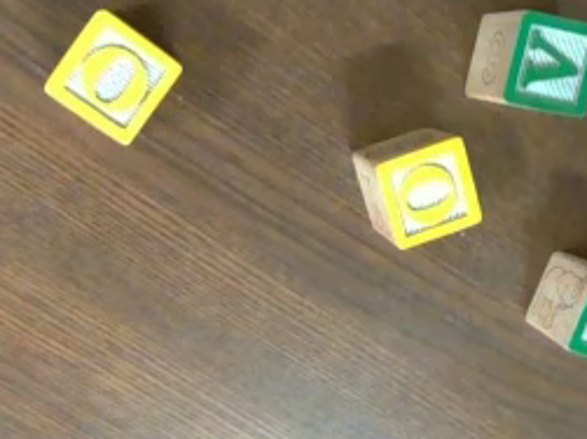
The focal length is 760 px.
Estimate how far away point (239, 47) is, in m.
0.261
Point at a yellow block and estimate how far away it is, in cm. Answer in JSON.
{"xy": [113, 75], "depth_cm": 22.7}
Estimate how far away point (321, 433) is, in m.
0.290
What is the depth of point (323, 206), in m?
0.275
